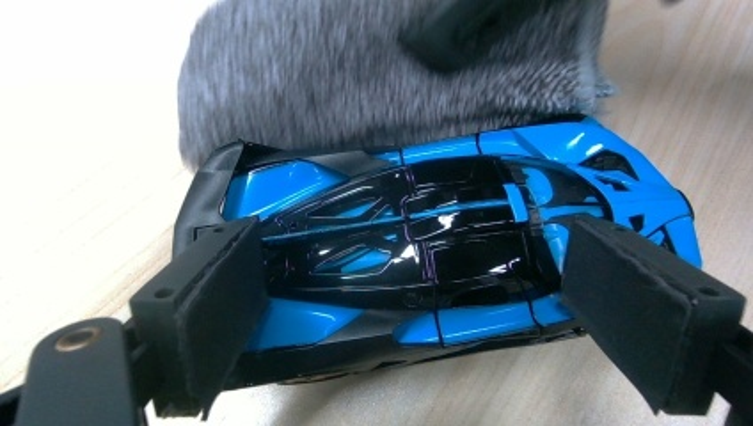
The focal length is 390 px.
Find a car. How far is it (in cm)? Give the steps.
Pixel: (414, 233)
Edge pixels: (428, 142), (446, 356)
Size in the image = √((446 - 428)² + (356 - 142)²) = 215 px
Real size ≈ 5.6 cm
Distance = focal length · real size / size in the image = 390 · 5.6 / 215 = 10.2 cm
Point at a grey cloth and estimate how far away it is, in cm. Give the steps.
Pixel: (302, 77)
Edge pixels: (181, 85), (598, 68)
Size in the image = √((598 - 181)² + (85 - 68)²) = 417 px
Real size ≈ 13.1 cm
Distance = focal length · real size / size in the image = 390 · 13.1 / 417 = 12.3 cm
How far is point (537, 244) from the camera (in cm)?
9.4
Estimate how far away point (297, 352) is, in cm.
8.4
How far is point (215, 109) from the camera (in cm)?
11.9
